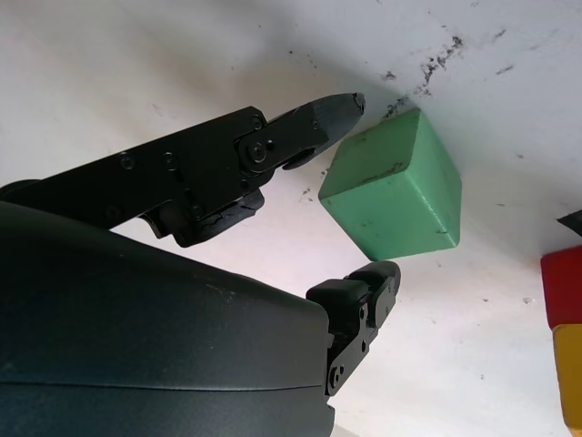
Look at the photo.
Prompt: the green block how wide
Roughly is fine.
Response: 3 inches

